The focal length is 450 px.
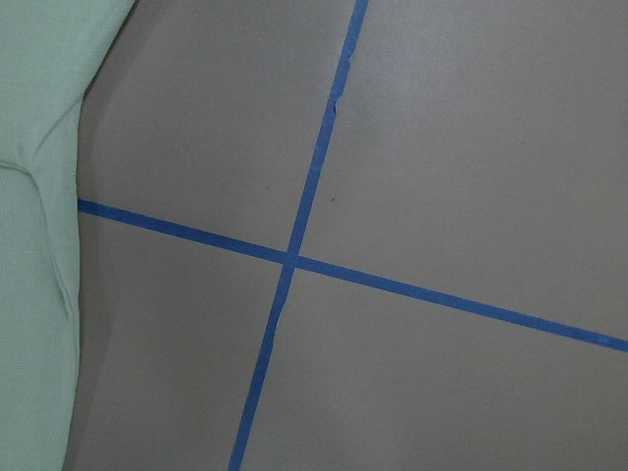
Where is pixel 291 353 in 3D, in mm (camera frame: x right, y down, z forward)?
(-19, 99, 373)

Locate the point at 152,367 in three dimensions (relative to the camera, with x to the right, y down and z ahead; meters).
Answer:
(-0.131, 0.107, 0.365)

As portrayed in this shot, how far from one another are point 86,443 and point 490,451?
13.13 inches

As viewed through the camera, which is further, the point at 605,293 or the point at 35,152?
the point at 605,293

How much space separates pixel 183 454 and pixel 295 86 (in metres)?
0.31

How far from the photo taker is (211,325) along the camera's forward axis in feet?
1.21

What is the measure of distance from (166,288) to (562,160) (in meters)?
0.35

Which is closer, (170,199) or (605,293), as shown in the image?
(170,199)

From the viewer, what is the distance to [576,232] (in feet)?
1.29

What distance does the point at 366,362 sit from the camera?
1.241ft

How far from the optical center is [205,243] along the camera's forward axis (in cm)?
36.7

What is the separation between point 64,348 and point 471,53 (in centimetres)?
41.1

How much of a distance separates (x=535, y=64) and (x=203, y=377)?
1.257ft

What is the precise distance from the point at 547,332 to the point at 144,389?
340 mm

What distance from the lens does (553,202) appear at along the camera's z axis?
390mm

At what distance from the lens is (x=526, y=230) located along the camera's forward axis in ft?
1.27

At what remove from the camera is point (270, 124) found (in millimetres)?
371

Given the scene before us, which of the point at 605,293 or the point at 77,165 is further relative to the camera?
the point at 605,293

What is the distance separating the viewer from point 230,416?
0.37 meters

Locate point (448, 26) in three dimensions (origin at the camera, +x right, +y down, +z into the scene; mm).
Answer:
(113, -175, 382)

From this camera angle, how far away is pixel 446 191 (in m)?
0.38
